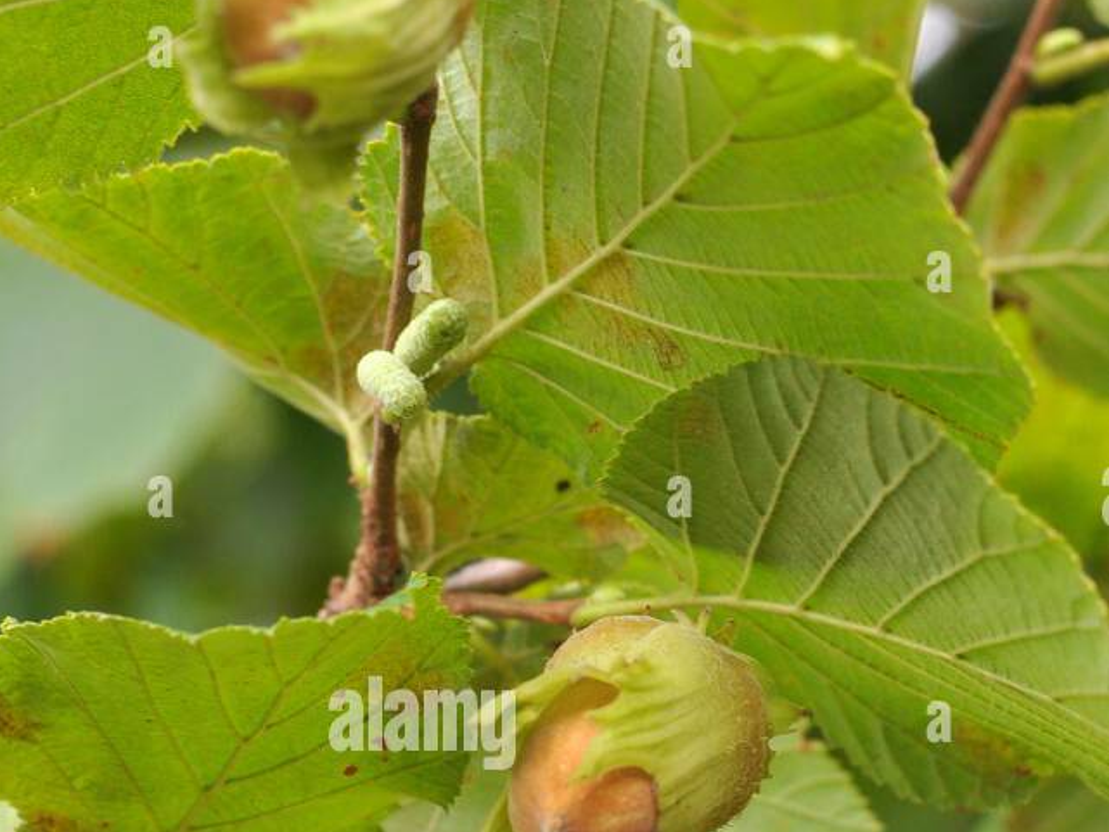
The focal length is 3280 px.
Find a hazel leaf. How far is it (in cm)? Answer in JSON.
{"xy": [680, 201], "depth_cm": 27.0}
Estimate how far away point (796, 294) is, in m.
0.27
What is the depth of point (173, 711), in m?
0.28
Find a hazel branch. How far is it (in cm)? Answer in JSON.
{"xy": [386, 435], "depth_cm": 28.5}
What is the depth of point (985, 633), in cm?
26.5
